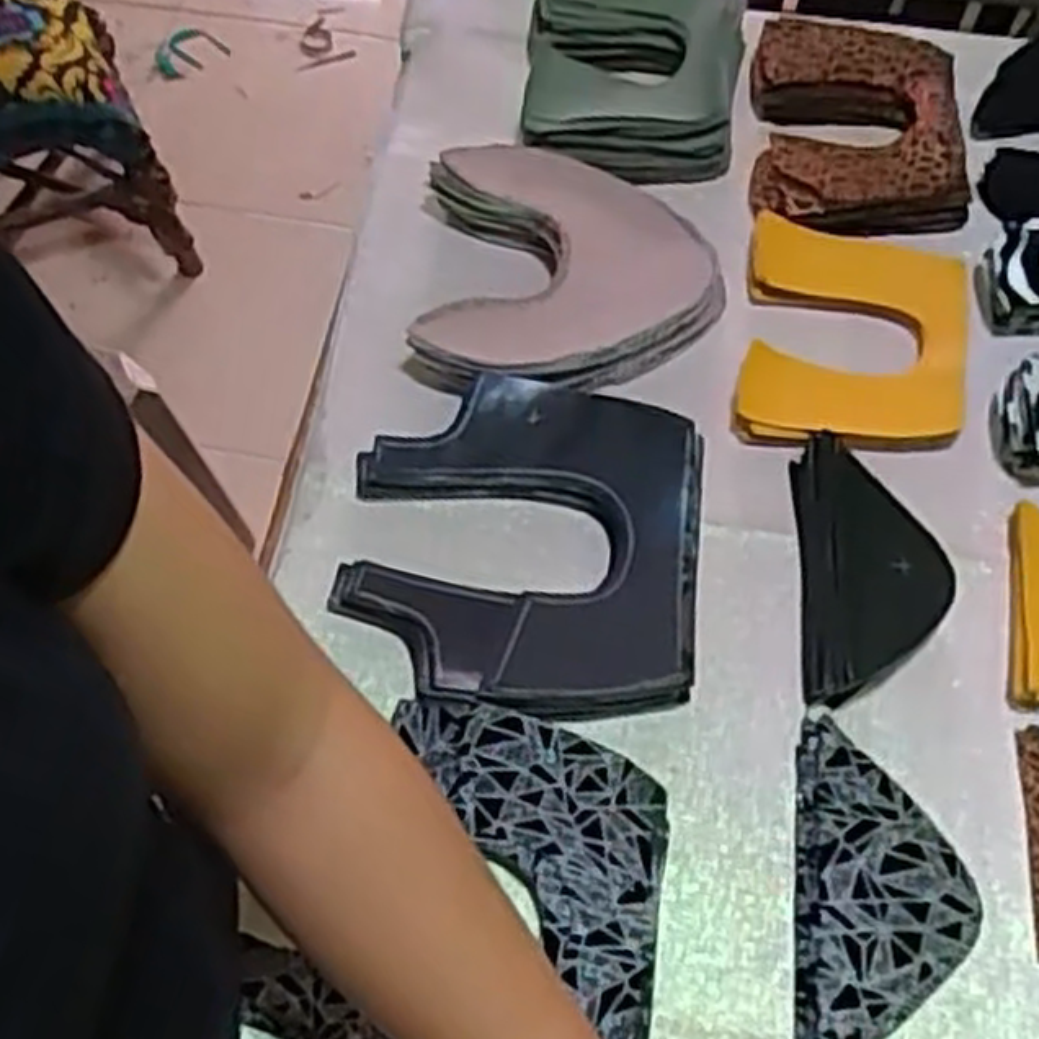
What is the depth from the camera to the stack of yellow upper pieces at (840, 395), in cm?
70.7
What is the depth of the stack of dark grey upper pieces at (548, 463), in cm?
64.8
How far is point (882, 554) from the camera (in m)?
0.624
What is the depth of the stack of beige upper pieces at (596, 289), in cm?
72.7
